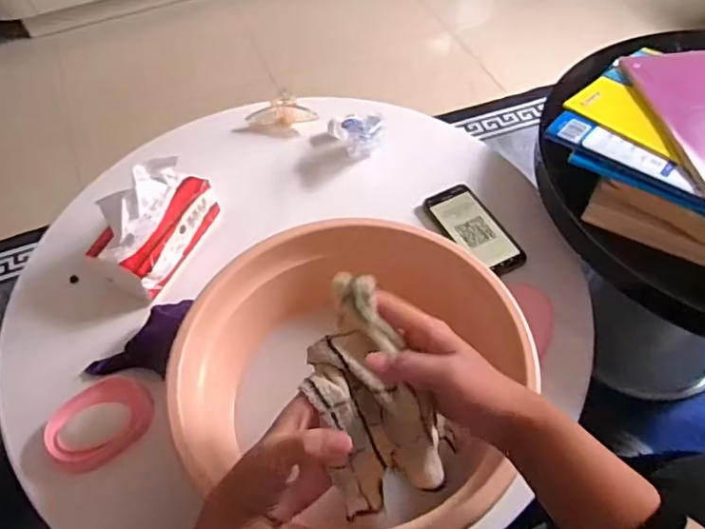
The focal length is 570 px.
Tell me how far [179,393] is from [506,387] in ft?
1.069

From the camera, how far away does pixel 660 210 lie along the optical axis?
0.665 metres

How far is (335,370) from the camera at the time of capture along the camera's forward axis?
1.497 feet

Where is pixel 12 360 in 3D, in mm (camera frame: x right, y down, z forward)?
(-444, 125, 741)

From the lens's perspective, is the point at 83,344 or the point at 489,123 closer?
the point at 83,344

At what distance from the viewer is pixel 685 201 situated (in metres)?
0.637

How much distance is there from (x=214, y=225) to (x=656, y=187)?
595 mm

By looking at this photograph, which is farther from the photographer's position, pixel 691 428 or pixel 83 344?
pixel 691 428

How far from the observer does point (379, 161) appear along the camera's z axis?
0.934m

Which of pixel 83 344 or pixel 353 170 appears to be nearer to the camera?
pixel 83 344

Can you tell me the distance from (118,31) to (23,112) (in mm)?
436

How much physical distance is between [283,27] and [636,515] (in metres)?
2.103

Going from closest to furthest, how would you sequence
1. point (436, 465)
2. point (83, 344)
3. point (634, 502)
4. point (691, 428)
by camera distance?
point (634, 502) → point (436, 465) → point (83, 344) → point (691, 428)

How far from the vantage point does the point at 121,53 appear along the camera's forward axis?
1.983 meters

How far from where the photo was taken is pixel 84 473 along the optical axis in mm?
635

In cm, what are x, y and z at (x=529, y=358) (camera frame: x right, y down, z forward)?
(17.9, 9.5, 57.4)

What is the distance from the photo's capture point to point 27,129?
1.965m

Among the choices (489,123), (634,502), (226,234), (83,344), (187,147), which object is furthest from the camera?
(489,123)

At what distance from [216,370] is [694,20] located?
2.153 m

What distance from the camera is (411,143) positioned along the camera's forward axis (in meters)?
0.967

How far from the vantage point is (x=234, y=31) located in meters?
2.028

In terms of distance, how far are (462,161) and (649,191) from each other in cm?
32.5

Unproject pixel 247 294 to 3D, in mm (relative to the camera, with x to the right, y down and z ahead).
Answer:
(-119, 34, 645)
